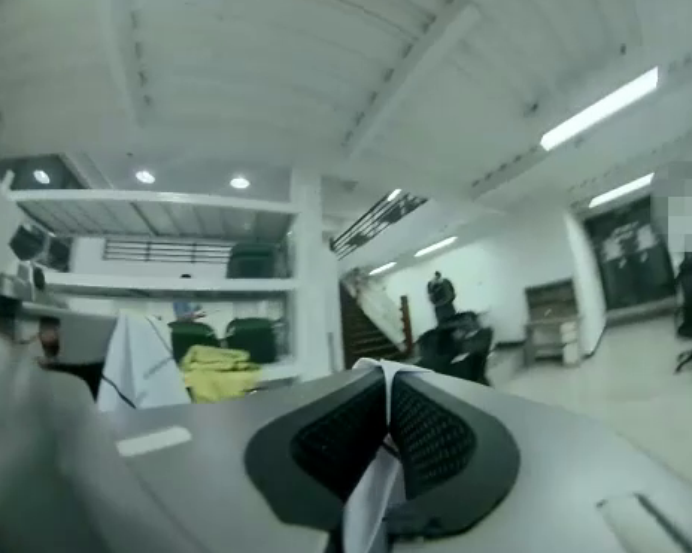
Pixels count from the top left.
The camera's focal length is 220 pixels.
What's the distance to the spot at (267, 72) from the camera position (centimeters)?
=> It's roughly 122.4 cm from the lens.
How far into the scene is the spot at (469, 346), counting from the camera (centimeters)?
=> Close to 101.0 cm.
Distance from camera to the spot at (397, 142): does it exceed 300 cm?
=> no
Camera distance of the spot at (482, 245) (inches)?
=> I'd say 147.7 in.
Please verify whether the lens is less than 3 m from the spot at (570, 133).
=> yes
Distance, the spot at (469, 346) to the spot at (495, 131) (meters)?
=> About 2.127 m.
